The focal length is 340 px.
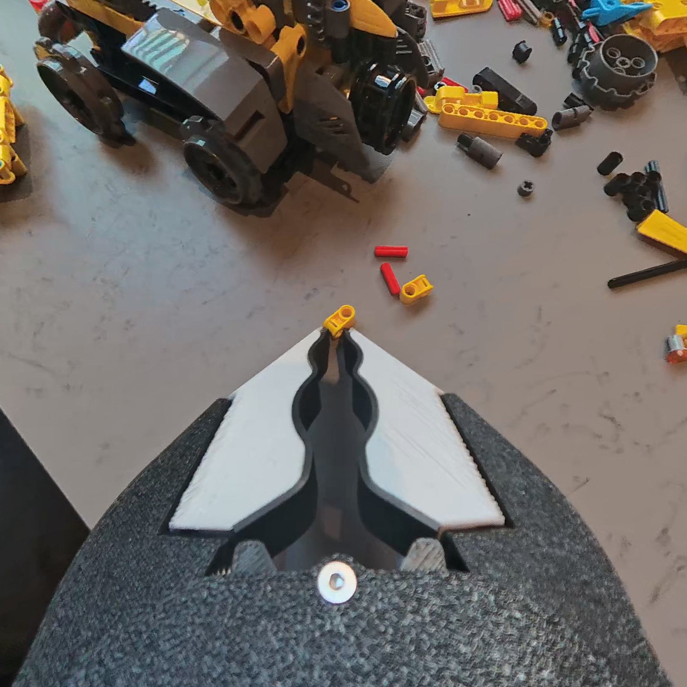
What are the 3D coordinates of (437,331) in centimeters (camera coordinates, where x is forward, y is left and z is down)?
(16.0, -4.4, -0.4)

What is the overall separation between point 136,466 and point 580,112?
11.02 inches

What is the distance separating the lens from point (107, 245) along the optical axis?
168 millimetres

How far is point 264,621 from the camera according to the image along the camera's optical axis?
0.044m

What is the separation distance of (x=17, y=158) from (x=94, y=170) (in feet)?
0.109

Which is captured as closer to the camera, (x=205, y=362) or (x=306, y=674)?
(x=306, y=674)

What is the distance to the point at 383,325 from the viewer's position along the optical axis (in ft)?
0.525

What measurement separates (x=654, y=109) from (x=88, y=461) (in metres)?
0.341

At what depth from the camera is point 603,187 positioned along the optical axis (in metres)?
0.187

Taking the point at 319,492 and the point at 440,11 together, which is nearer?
the point at 319,492

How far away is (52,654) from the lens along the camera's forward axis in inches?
1.71

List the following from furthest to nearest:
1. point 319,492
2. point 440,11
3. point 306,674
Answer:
point 440,11, point 319,492, point 306,674

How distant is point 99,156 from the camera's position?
0.603ft

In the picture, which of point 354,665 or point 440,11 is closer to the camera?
point 354,665

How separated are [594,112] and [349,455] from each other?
0.760 feet

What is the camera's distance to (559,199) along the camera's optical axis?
0.184 meters

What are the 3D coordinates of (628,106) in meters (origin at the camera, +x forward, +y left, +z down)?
(0.202, -0.159, -0.131)

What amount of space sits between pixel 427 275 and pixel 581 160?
111 millimetres

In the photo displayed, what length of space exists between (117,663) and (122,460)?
11.8 centimetres

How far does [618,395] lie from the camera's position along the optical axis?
15.3 cm

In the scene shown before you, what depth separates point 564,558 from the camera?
57 millimetres

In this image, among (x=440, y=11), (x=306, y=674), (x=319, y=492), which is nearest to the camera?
(x=306, y=674)

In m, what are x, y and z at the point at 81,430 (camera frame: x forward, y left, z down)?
(0.141, 0.113, 0.039)
